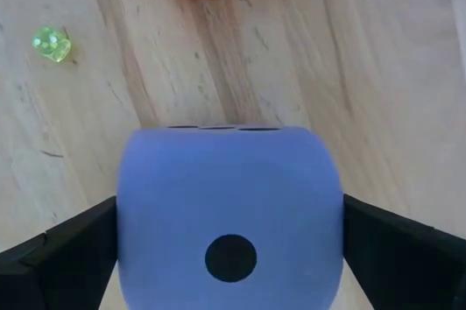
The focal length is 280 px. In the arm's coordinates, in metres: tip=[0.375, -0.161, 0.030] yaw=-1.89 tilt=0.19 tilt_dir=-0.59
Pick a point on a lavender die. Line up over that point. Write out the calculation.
Lavender die: pixel (230, 213)
Where the gripper would land: (227, 204)
Gap right in the picture ≈ -0.002 m
Gap up in the picture ≈ 0.005 m (measured parallel to the ground, though from here the point appears below the landing spot)
Picture right, in the arm's axes = (cos(yaw), sin(yaw)) = (cos(-1.89), sin(-1.89)) = (-0.314, -0.949)
Picture up, in the arm's axes = (-sin(yaw), cos(yaw)) = (0.949, -0.314)
Move = gap right * picture right + gap up * picture up = -0.002 * (-0.314, -0.949) + 0.005 * (0.949, -0.314) = (0.005, 0.000) m
Goal = tip + move = (0.375, -0.161) + (0.005, 0.000) = (0.380, -0.161) m
Length of the move = sqrt(0.005^2 + 0.000^2) = 0.005 m
Lined up before moving (within 0.02 m)? 0.005 < 0.02, so yes
